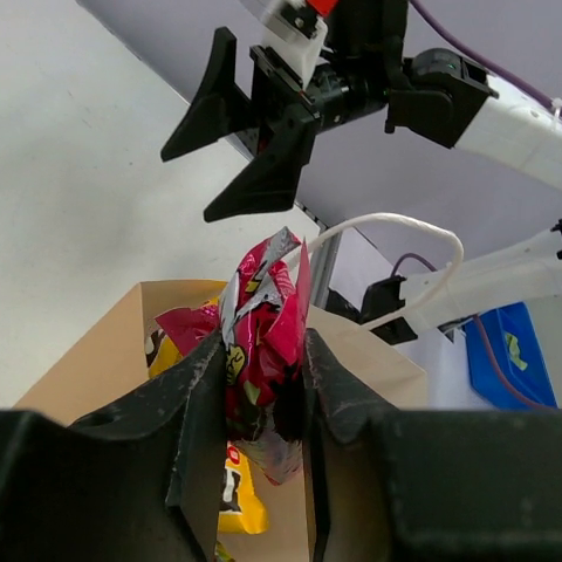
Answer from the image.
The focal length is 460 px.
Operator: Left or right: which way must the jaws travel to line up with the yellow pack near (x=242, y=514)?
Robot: To grasp the yellow pack near (x=242, y=514), the jaws have to slide left.
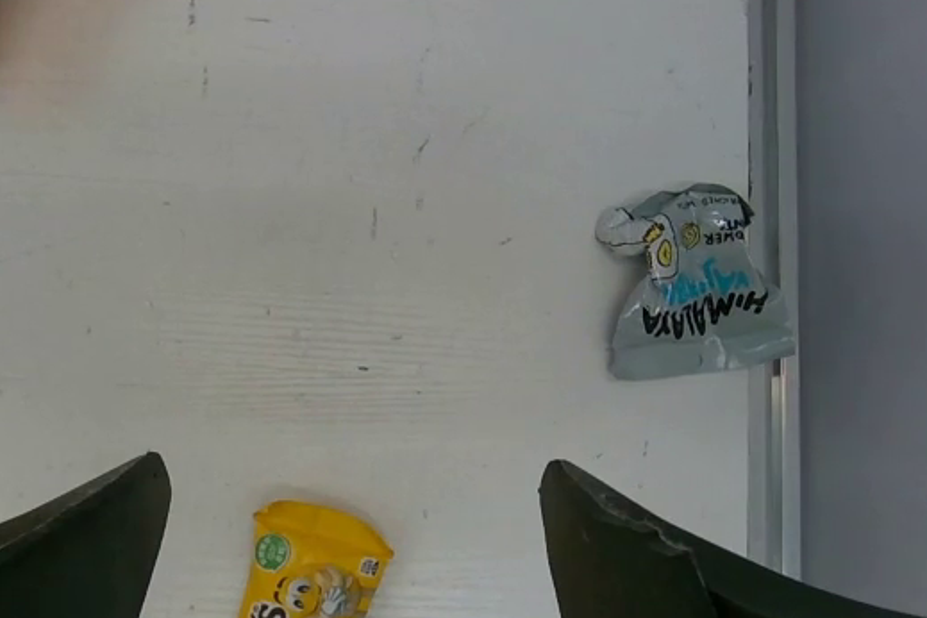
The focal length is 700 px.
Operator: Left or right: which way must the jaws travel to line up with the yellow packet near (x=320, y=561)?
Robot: To grasp the yellow packet near (x=320, y=561), the jaws have to slide left.
